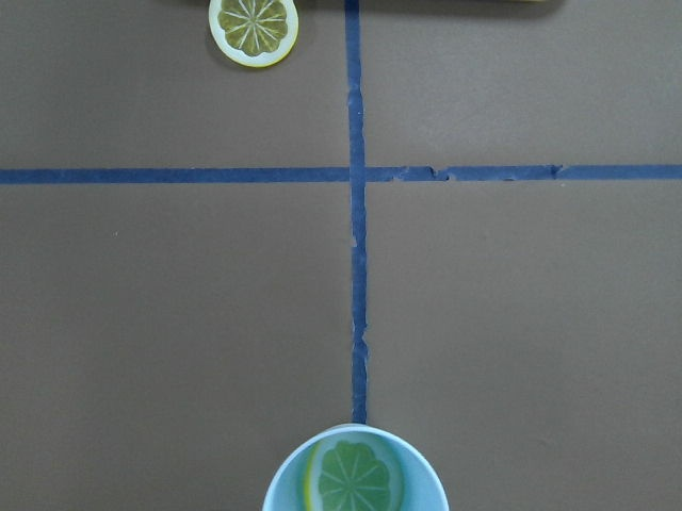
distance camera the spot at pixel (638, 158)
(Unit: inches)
About 12.6in
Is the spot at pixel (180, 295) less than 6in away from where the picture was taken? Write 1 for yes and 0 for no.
0
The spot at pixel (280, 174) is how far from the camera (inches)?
About 12.4in
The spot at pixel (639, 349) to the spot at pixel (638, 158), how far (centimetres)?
About 12.4cm
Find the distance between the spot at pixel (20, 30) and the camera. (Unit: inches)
About 13.1in
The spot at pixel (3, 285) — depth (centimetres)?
About 29.8cm
